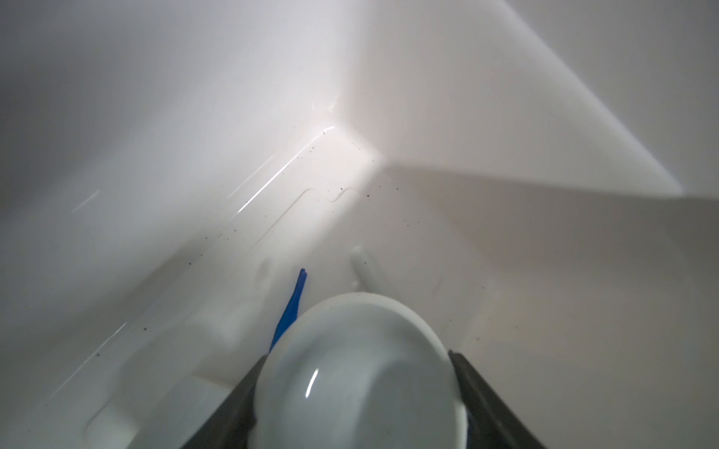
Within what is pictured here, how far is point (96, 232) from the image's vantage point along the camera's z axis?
107 mm

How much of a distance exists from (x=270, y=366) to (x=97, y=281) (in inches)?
4.46

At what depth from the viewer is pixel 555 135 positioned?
10.4 centimetres

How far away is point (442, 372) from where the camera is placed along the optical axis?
87 mm

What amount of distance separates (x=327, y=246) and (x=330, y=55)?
108mm

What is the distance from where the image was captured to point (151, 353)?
140 millimetres

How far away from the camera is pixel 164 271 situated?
0.486 feet

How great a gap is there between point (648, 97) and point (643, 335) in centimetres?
9.8

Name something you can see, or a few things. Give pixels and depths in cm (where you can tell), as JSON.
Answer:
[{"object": "bin floor", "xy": [419, 250], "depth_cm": 19.6}, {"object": "small white dish", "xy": [358, 381]}, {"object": "white pestle", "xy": [362, 266], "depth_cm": 18.2}]

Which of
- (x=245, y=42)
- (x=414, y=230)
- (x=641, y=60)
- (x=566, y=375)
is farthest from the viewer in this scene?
(x=414, y=230)

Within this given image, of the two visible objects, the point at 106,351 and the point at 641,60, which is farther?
the point at 106,351

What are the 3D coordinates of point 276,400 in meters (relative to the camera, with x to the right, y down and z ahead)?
(-0.028, 0.055, 0.085)

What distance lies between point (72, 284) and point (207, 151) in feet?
0.273

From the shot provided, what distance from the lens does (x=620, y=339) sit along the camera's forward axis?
0.119m

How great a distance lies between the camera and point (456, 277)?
0.655ft

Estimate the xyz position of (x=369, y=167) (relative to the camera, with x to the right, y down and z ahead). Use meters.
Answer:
(0.007, -0.042, 0.198)

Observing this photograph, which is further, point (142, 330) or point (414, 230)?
point (414, 230)

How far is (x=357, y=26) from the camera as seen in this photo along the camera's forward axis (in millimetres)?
120
